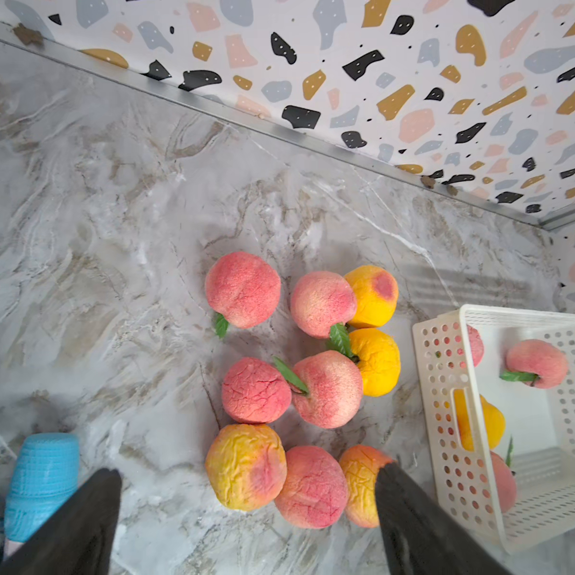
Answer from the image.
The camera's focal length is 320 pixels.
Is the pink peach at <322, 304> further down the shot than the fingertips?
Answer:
Nope.
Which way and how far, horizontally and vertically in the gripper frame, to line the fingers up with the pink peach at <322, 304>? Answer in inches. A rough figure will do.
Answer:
You'd move 3 in to the right and 3 in down.
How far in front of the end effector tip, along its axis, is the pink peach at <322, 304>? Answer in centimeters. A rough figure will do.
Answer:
23 cm.
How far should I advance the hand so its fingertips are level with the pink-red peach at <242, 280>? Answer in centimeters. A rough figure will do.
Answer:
21 cm in the pointing direction.
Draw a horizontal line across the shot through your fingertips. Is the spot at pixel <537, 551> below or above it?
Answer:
In the shot, the spot at pixel <537, 551> is below the fingertips.
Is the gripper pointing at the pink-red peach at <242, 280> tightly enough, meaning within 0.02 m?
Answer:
Nope.
